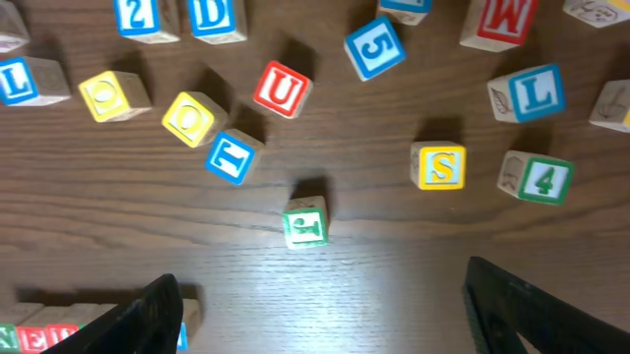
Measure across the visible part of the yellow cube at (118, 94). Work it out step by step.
Real size ≈ 4.1 cm
Edge pixels: (89, 108), (141, 84)
Apparent size = √((141 - 89)² + (108 - 84)²) = 57 px
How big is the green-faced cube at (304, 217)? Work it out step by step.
Real size ≈ 3.8 cm
Edge pixels: (302, 198), (308, 246)
Apparent size = √((308 - 302)² + (246 - 198)²) = 48 px
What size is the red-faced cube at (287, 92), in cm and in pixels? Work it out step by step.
Real size ≈ 3.3 cm
Edge pixels: (261, 79), (305, 101)
Apparent size = √((305 - 261)² + (101 - 79)²) = 49 px
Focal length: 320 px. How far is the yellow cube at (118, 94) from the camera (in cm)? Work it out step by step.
Distance from the camera = focal length × real size / apparent size = 320 × 4.1 / 57 = 23.0 cm
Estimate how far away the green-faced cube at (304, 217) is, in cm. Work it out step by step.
Distance from the camera = focal length × real size / apparent size = 320 × 3.8 / 48 = 25.3 cm
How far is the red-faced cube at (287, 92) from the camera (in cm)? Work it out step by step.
Distance from the camera = focal length × real size / apparent size = 320 × 3.3 / 49 = 21.6 cm
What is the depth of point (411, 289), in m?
0.274
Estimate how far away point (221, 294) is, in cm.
29.2
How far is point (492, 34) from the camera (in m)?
0.198
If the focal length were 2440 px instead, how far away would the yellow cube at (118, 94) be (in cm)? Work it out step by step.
Distance from the camera = focal length × real size / apparent size = 2440 × 4.1 / 57 = 175.5 cm
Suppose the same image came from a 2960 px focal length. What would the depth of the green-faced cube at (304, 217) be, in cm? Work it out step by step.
Distance from the camera = focal length × real size / apparent size = 2960 × 3.8 / 48 = 234.3 cm
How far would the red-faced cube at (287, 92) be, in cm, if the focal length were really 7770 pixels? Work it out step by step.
Distance from the camera = focal length × real size / apparent size = 7770 × 3.3 / 49 = 523.3 cm
